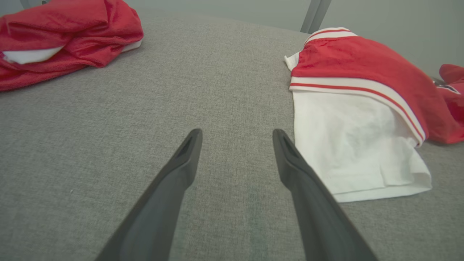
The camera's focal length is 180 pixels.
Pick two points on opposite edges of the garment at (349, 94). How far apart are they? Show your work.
Physical size ~ 19.8 cm
Edges: (306, 40), (424, 190)
Size in the image = sqrt((424 - 306)**2 + (190 - 40)**2) = 191 px
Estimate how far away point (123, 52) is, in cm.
22.4
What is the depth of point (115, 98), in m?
0.174
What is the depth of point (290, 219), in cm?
12.9
